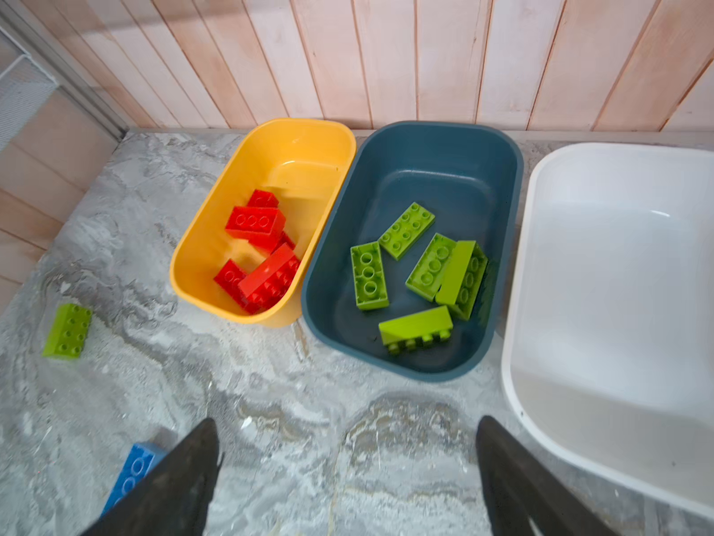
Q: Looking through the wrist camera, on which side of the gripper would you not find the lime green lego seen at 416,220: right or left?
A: left
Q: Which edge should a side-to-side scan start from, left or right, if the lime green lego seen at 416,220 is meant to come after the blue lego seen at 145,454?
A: left
